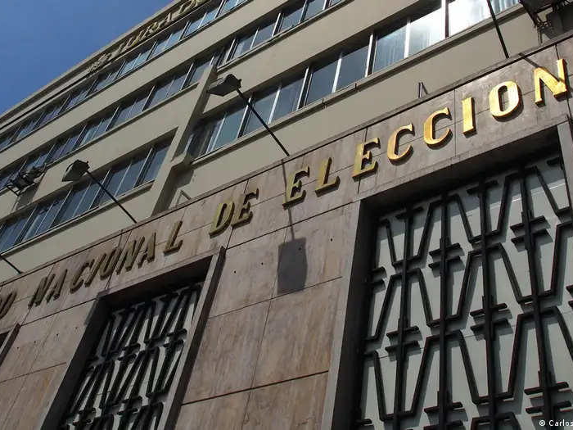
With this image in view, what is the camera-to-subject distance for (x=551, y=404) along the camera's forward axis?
218 inches

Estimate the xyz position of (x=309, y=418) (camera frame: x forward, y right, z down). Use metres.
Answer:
(6.59, 0.25, 2.21)

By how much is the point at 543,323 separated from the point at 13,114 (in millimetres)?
31387

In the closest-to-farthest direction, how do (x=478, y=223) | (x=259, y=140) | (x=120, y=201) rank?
1. (x=478, y=223)
2. (x=259, y=140)
3. (x=120, y=201)

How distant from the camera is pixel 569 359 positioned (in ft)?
18.8

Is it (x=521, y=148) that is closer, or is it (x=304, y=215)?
(x=521, y=148)

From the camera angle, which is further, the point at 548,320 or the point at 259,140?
the point at 259,140

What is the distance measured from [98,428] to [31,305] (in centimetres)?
439

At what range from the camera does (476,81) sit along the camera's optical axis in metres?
8.70

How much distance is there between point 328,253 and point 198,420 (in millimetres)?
2727

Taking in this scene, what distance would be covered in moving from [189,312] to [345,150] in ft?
11.8

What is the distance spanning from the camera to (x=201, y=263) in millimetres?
9952

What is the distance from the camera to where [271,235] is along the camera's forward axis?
929 centimetres

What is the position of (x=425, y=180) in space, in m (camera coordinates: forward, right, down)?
(8.02, 1.81, -0.45)

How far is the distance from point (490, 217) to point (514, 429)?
260 centimetres

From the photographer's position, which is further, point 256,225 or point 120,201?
point 120,201

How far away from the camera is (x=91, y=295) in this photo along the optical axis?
11432 mm

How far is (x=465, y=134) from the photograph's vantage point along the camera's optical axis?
8.15 metres

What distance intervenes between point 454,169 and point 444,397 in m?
2.97

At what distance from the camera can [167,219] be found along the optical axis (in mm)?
11559

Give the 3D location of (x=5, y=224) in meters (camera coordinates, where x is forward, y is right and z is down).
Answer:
(21.01, -9.92, 0.32)

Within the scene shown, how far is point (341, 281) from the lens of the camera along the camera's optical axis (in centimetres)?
765

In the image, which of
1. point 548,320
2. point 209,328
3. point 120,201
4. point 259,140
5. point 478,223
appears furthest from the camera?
point 120,201
